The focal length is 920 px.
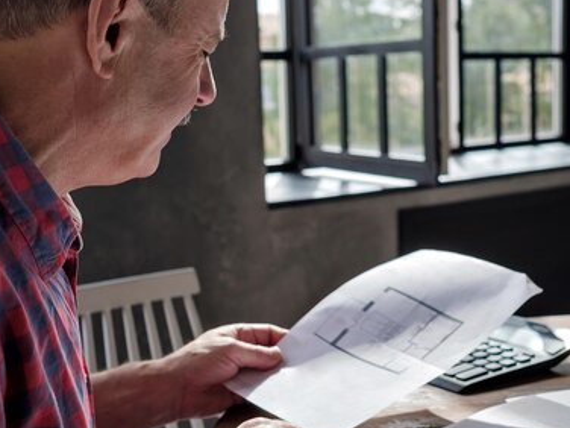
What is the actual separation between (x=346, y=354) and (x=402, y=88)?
2.04 metres

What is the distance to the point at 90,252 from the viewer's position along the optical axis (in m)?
2.36

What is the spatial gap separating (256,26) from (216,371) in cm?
153

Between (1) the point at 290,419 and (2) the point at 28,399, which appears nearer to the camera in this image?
(2) the point at 28,399

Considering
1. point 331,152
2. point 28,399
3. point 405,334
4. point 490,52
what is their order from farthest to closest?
point 490,52 → point 331,152 → point 405,334 → point 28,399

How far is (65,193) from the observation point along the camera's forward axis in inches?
37.2

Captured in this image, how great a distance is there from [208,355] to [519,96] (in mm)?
3507

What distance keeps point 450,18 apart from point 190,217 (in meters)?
1.91

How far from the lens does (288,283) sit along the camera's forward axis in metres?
2.74

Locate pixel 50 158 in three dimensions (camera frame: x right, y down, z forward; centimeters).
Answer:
(-22, -5, 87)

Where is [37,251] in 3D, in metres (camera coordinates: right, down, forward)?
(-0.21, 0.03, 0.81)

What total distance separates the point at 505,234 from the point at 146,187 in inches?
61.5

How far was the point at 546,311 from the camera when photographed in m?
3.58

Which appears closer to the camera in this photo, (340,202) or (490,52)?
(340,202)

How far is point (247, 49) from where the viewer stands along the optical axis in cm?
258

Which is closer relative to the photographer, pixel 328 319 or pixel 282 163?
pixel 328 319

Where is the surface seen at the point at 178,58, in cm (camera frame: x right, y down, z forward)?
(-11, -15, 93)

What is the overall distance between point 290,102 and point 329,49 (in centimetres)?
29

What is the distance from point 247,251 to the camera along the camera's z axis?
263 cm

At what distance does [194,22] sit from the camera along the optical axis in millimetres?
909

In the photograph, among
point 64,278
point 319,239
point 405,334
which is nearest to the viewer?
point 64,278

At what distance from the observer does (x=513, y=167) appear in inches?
139

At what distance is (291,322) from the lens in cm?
278
